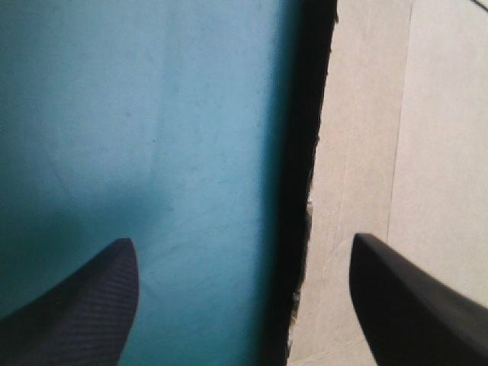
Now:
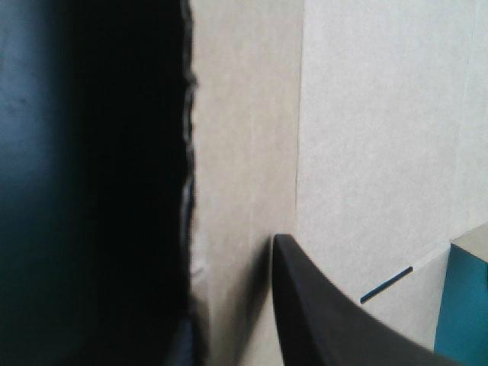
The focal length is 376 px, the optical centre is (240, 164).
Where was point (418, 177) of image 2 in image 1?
[469, 249]
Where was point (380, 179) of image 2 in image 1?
[440, 242]
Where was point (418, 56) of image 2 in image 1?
[468, 162]
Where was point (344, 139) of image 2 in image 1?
[416, 206]
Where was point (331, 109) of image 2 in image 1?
[408, 185]
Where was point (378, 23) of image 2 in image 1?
[440, 139]
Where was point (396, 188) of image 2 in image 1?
[452, 253]
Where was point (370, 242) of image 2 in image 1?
hidden
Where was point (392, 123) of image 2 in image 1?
[449, 204]
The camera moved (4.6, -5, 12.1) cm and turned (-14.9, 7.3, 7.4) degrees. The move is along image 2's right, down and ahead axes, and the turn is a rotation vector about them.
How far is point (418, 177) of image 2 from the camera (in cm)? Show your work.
In image 1: (469, 249)
Lens distortion: small
With the camera's turn undone = (469, 249) rotated by (14.9, -7.3, -7.4) degrees = (407, 123)
Disparity in y = 123 − 177 = -54 px
Pixels from centre = 123 − 164 = -41 px
Depth = (focal length × move down − pixels from centre × move ahead) / disparity = (376 × (-5) − (-41) × 12.1) / (-54) = (-1880 − (-496.1)) / (-54) = -1383.9 / (-54) = 25.6 cm
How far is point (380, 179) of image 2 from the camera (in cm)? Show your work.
In image 1: (440, 242)
Lens distortion: small
With the camera's turn undone = (440, 242) rotated by (14.9, -7.3, -7.4) degrees = (382, 120)
Disparity in y = 120 − 179 = -59 px
Pixels from centre = 120 − 164 = -44 px
Depth = (focal length × move down − pixels from centre × move ahead) / disparity = (376 × (-5) − (-44) × 12.1) / (-59) = (-1880 − (-532.4)) / (-59) = -1347.6 / (-59) = 22.8 cm
